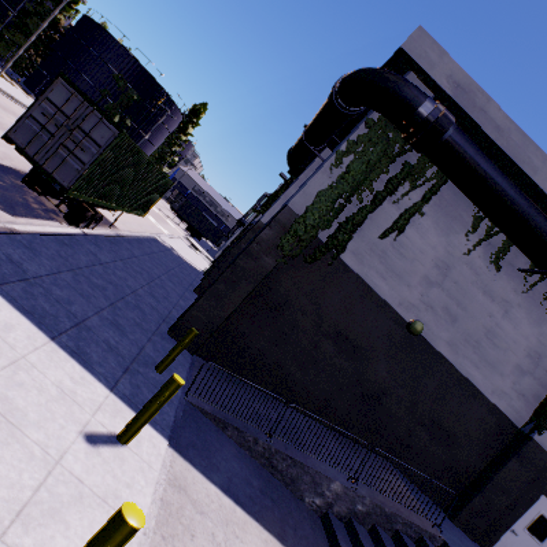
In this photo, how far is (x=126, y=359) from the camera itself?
847cm

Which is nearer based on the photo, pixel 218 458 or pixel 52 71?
pixel 218 458

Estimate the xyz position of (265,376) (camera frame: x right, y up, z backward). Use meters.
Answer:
(-0.29, -3.05, -13.07)

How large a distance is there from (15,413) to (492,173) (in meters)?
11.7

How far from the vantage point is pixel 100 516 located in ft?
15.0

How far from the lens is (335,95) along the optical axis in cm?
1318

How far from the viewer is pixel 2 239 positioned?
847 centimetres

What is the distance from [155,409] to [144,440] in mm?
904

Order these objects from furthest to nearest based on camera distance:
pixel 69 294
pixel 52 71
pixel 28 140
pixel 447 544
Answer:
1. pixel 52 71
2. pixel 28 140
3. pixel 447 544
4. pixel 69 294

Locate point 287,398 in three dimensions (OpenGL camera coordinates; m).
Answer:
(0.37, -3.72, -13.20)

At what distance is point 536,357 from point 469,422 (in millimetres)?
2853

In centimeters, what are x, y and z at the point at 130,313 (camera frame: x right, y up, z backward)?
(-371, -102, -1110)

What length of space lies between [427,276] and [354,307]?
2353mm

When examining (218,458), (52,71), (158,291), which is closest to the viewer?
(218,458)

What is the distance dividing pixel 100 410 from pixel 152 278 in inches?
429

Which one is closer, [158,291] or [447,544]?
[447,544]

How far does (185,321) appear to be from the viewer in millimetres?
12186

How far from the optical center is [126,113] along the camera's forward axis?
56.1m

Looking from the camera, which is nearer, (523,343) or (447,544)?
(447,544)

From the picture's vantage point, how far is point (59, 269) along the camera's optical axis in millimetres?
9635

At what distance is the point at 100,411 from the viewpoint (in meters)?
6.22

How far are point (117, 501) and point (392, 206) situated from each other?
1070 cm

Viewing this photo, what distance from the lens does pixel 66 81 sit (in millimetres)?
11399
